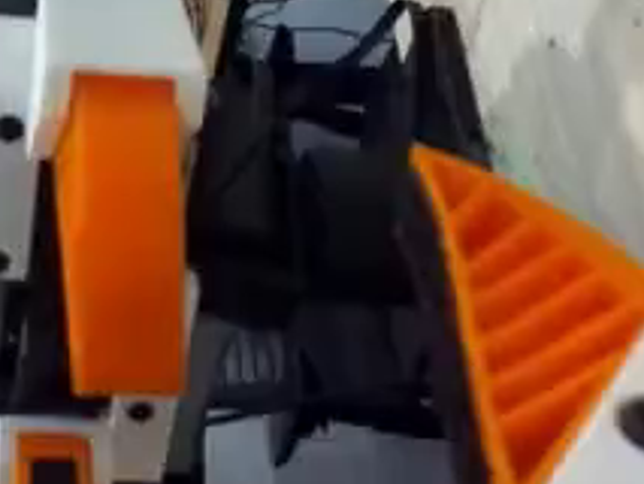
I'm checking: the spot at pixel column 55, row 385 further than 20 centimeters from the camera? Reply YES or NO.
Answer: YES
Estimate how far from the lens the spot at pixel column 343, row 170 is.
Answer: 44.2 centimeters
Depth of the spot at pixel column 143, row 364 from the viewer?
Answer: 19.5 centimeters
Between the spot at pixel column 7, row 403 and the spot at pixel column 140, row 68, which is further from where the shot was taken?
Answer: The spot at pixel column 7, row 403
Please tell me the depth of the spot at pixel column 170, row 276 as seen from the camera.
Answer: 19.6 centimeters
